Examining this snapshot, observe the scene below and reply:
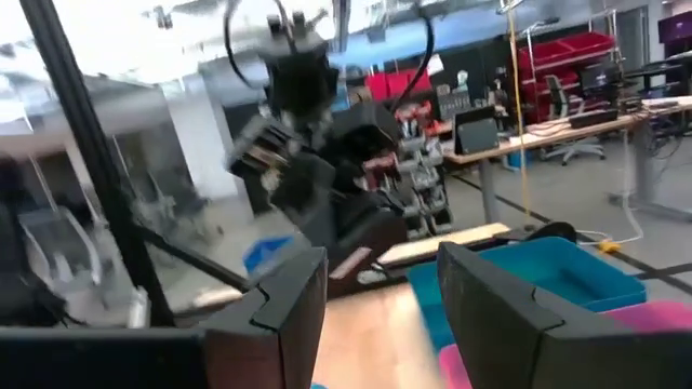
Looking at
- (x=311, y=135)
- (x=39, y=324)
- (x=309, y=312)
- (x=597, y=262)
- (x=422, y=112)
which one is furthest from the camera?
(x=422, y=112)

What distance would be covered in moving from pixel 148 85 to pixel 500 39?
4.612 metres

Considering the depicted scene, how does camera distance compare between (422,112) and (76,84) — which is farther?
(422,112)

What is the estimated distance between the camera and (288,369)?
6.4cm

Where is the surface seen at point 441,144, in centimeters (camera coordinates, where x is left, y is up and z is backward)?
(-66.7, 36.6, -245.8)

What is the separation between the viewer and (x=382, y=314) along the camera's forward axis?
0.580 m

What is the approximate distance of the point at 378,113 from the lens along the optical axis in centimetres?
31.4

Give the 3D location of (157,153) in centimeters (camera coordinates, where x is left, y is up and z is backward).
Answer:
(240.4, 53.4, -438.5)

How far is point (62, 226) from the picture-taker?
2.907 m

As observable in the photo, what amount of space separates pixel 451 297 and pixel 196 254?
0.639 metres

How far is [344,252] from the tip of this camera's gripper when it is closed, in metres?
0.153

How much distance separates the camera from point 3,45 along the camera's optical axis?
11.552 ft

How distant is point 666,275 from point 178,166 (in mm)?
4827

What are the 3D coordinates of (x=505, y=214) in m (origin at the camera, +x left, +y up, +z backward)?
(-1.453, -0.169, -3.188)

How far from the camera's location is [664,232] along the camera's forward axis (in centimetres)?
229.0

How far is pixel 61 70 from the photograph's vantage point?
56.6 cm

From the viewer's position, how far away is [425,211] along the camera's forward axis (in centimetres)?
232.3

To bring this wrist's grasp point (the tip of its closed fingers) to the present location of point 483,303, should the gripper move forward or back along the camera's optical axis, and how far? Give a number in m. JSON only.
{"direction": "back", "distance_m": 0.033}

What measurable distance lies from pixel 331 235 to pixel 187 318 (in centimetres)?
56.2

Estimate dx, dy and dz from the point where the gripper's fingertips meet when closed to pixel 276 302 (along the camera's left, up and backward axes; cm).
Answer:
(2.4, -0.2, 4.2)

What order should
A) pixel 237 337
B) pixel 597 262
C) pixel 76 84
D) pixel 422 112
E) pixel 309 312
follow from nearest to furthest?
pixel 237 337 → pixel 309 312 → pixel 597 262 → pixel 76 84 → pixel 422 112

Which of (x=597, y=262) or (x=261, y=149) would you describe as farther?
(x=597, y=262)

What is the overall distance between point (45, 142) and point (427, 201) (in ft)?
12.182

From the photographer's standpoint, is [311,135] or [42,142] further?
[42,142]

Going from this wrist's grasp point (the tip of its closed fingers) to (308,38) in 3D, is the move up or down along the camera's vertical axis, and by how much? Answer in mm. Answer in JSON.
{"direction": "up", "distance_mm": 165}

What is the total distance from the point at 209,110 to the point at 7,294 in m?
4.355

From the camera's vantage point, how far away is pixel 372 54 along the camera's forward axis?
15.884ft
